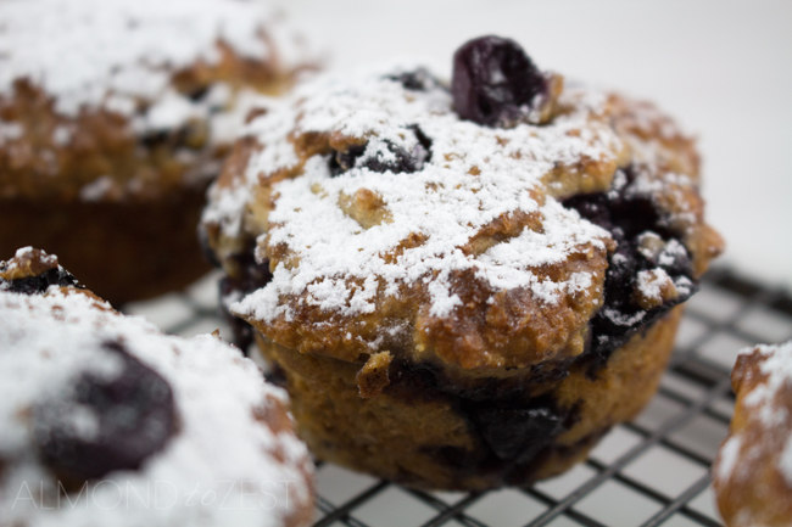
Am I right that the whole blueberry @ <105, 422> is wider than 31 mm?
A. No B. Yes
A. No
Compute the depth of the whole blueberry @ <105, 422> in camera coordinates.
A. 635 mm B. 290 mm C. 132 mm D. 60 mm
C. 132 mm
